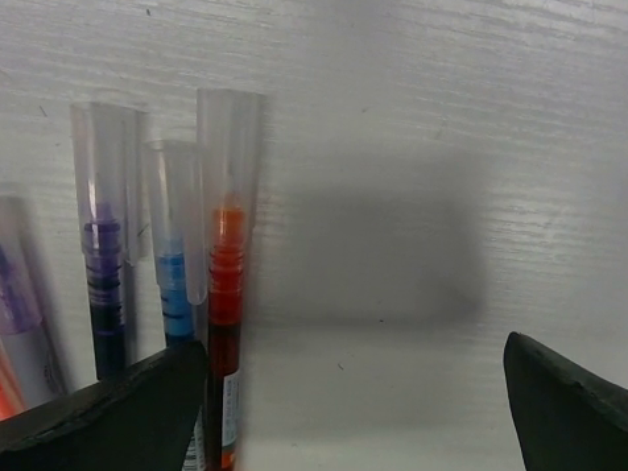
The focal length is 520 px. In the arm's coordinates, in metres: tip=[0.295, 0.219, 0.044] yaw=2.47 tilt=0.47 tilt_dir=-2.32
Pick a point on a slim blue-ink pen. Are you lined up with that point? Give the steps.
Slim blue-ink pen: at (107, 129)
Going straight down, the gripper lands at: (353, 324)
Offset right in the picture ≈ -0.061 m
Offset up in the picture ≈ 0.061 m
Picture right, in the arm's axes = (cos(yaw), sin(yaw)) = (cos(2.47), sin(2.47)) = (-0.783, 0.622)
Picture up, in the arm's axes = (-sin(yaw), cos(yaw)) = (-0.622, -0.783)
Move = offset right × picture right + offset up × picture up = -0.061 × (-0.783, 0.622) + 0.061 × (-0.622, -0.783) = (0.010, -0.086) m
New position = tip + move = (0.295, 0.219) + (0.010, -0.086) = (0.305, 0.133) m
Length of the move = √(0.010² + (-0.086)²) = 0.087 m
Lined up (within 0.02 m)? 0.087 ≥ 0.02, so no
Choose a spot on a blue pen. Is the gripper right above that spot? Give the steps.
Blue pen: at (172, 166)
Going straight down, the gripper lands at: (353, 324)
Offset right in the picture ≈ -0.047 m
Offset up in the picture ≈ 0.051 m
Picture right, in the arm's axes = (cos(yaw), sin(yaw)) = (cos(2.47), sin(2.47)) = (-0.783, 0.622)
Picture up, in the arm's axes = (-sin(yaw), cos(yaw)) = (-0.622, -0.783)
Move = offset right × picture right + offset up × picture up = -0.047 × (-0.783, 0.622) + 0.051 × (-0.622, -0.783) = (0.005, -0.069) m
New position = tip + move = (0.295, 0.219) + (0.005, -0.069) = (0.300, 0.150) m
Length of the move = √(0.005² + (-0.069)²) = 0.069 m
Lined up (within 0.02 m)? 0.069 ≥ 0.02, so no
